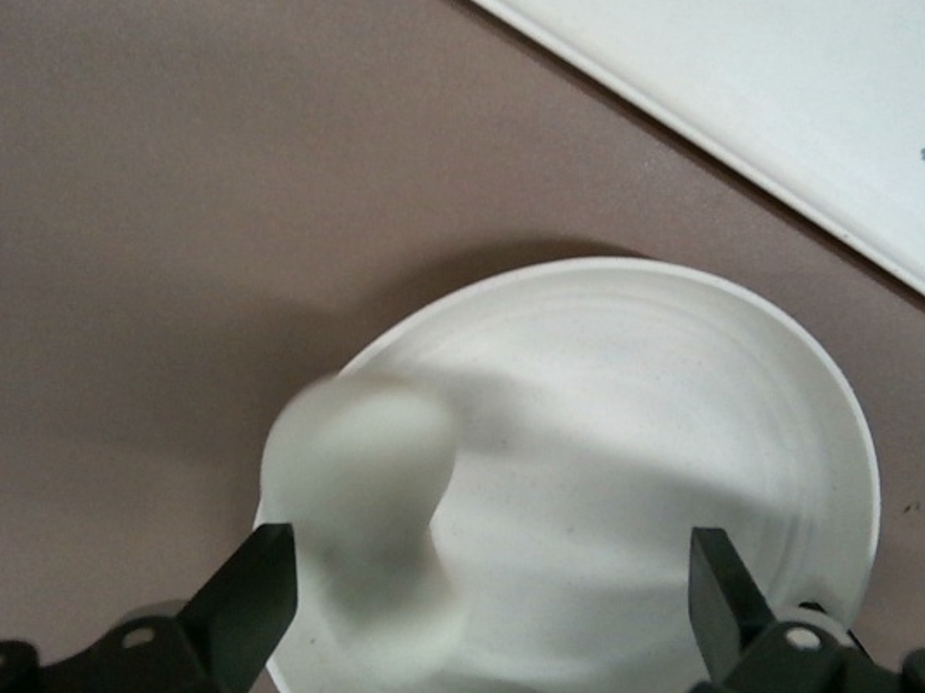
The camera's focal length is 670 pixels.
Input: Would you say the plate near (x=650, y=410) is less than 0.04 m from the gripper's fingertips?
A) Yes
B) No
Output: B) No
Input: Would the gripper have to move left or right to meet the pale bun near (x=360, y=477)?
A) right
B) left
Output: B) left
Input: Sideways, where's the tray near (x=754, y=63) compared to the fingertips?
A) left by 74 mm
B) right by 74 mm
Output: B) right by 74 mm
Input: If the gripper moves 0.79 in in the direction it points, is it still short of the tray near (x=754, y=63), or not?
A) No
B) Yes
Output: B) Yes
